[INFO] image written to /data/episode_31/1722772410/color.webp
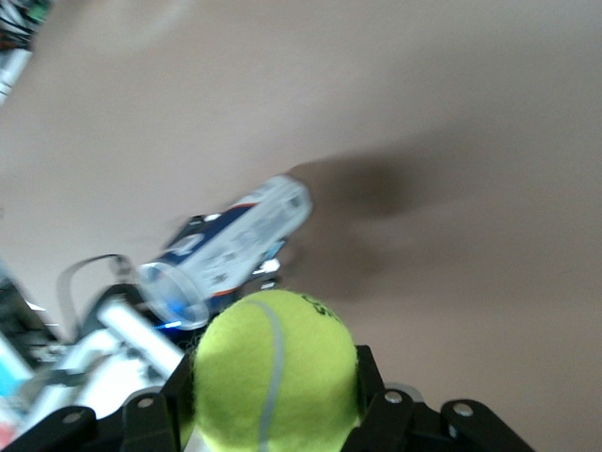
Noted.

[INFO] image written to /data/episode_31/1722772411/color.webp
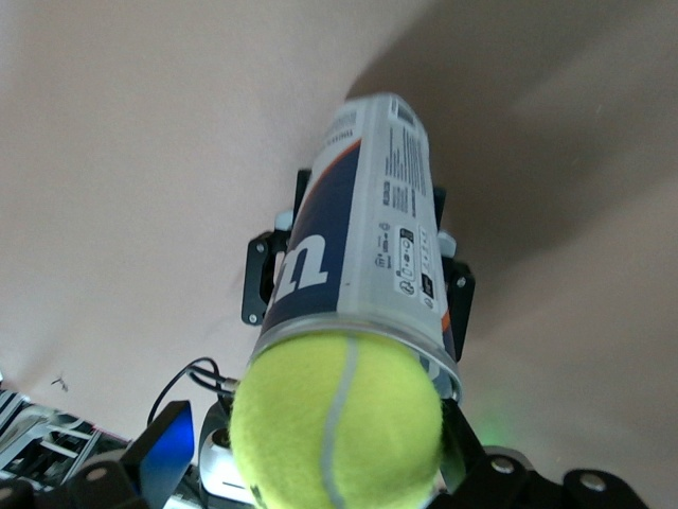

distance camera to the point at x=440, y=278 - 17.2 centimeters
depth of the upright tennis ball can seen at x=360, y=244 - 16.1 centimeters
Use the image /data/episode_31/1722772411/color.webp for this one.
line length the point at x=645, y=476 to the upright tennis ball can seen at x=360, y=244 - 66.9 centimeters
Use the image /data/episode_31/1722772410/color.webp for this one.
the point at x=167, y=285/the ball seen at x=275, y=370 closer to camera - the ball seen at x=275, y=370
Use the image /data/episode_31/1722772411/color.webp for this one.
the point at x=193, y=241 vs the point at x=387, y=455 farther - the point at x=193, y=241
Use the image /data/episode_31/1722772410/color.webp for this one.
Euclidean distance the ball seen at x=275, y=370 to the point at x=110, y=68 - 58.5 centimeters
